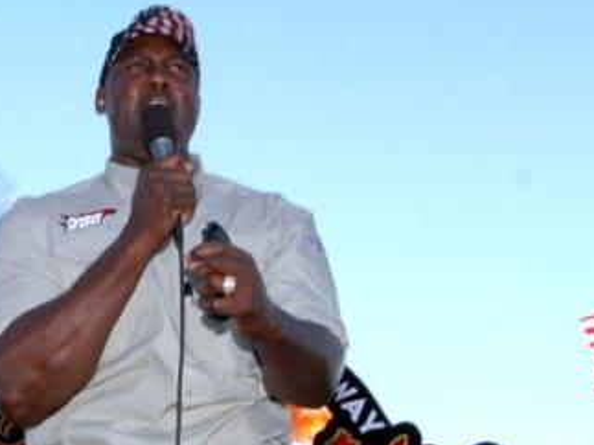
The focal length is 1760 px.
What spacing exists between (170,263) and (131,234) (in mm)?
275

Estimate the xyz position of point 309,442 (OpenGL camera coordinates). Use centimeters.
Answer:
(7, -122, -986)

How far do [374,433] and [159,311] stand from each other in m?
7.13

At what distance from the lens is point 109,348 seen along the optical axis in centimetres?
279

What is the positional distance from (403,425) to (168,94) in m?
7.05

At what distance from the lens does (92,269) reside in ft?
8.69

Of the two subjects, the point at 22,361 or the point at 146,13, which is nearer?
the point at 22,361

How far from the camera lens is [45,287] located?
292 centimetres

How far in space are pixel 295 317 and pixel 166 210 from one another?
0.31m

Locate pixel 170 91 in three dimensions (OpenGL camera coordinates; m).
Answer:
(-0.22, 0.23, -3.04)

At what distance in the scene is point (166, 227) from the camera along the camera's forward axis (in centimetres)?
266

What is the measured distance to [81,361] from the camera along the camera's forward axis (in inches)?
103

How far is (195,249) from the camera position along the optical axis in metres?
2.58

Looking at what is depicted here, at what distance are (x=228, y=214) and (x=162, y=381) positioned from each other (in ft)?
1.18

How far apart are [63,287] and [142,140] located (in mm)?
291

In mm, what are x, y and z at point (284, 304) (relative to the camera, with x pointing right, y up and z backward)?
(-22, -134, -2898)

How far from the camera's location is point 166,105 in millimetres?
2995

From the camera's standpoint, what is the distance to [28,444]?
2.91 meters

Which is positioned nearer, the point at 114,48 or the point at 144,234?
the point at 144,234

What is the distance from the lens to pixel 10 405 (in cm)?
267

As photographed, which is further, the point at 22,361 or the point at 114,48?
the point at 114,48
